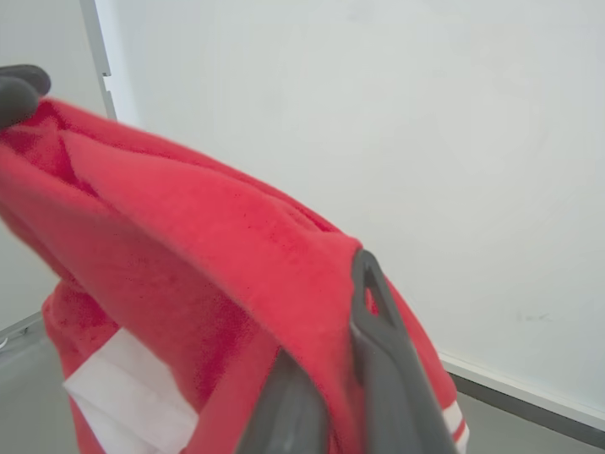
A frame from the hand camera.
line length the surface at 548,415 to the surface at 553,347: 5.4 inches
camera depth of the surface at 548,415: 23.5 inches
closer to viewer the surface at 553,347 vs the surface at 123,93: The surface at 553,347
